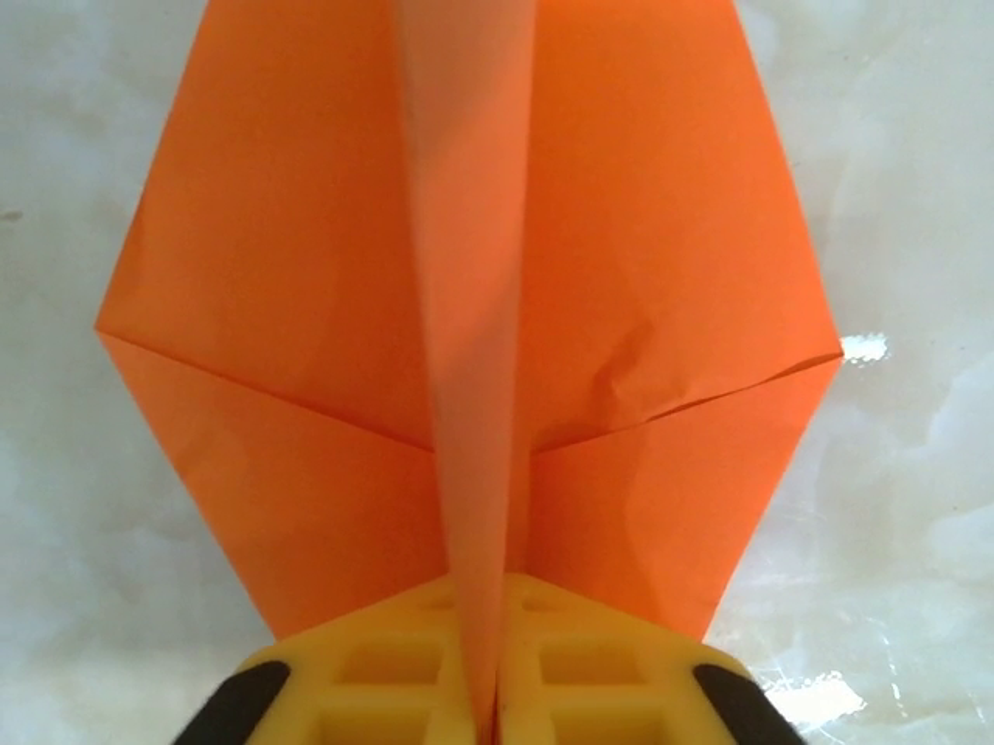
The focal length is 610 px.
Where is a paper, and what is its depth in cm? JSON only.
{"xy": [463, 306], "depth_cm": 8.8}
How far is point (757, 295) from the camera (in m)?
0.089
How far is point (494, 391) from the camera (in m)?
0.089
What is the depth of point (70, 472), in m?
0.087
